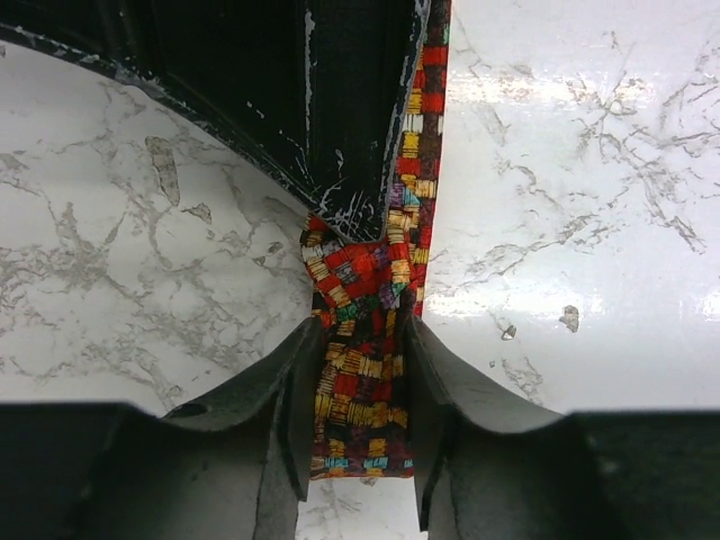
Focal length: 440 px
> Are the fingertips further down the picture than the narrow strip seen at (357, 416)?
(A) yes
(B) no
(B)
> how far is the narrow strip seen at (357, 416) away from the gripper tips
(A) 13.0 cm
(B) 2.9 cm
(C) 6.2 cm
(B)
